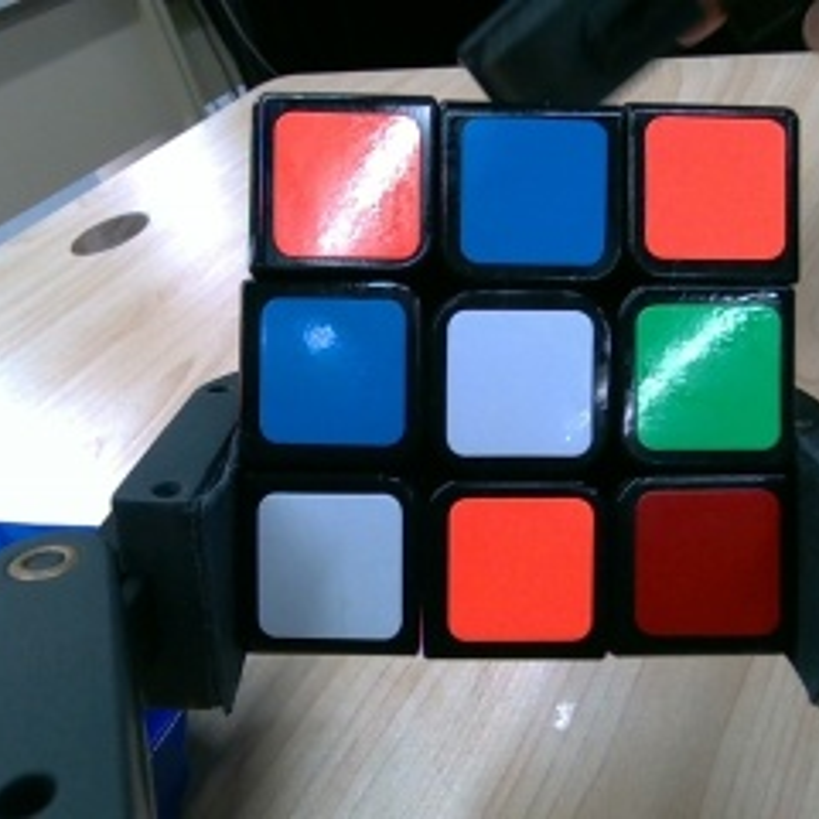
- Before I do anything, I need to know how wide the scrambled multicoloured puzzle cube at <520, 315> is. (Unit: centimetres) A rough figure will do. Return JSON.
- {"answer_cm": 6}
